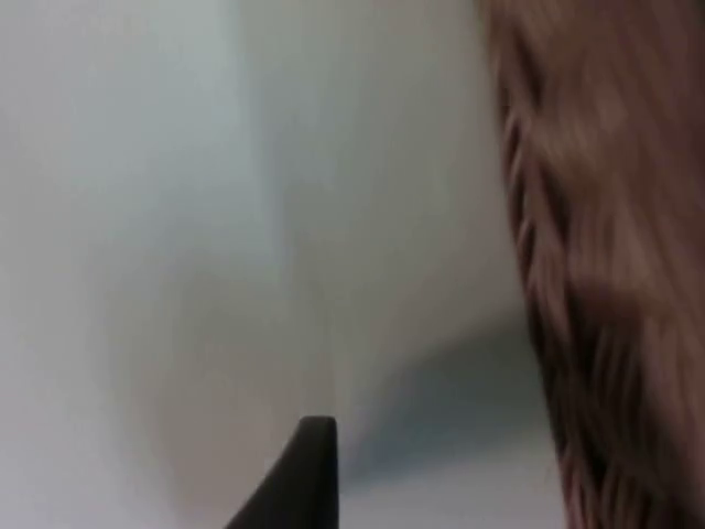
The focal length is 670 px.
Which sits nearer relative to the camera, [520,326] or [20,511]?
[20,511]

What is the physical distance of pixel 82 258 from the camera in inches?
4.41

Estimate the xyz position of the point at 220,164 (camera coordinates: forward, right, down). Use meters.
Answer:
(0.119, -0.024, -0.020)

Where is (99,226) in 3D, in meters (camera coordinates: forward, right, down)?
(0.113, -0.043, -0.008)

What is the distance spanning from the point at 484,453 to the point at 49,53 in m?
0.106

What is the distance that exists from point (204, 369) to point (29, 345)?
1.10 inches

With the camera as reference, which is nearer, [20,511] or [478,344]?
[20,511]

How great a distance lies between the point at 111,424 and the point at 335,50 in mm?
77

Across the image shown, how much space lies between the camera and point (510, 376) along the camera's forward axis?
135 millimetres

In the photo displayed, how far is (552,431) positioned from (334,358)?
48 mm

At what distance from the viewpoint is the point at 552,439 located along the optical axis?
0.138 meters

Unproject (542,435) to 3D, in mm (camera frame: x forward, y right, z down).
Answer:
(137, 37, 32)

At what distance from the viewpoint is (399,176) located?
0.419 feet

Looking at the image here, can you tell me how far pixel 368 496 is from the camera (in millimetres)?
129

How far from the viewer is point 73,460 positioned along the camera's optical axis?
0.112 meters

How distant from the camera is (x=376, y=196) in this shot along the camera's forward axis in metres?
0.127

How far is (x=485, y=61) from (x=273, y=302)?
59mm

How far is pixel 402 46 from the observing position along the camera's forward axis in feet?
0.411

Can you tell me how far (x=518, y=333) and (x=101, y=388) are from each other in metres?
0.077

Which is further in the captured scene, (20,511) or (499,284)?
(499,284)

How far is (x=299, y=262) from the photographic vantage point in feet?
0.404
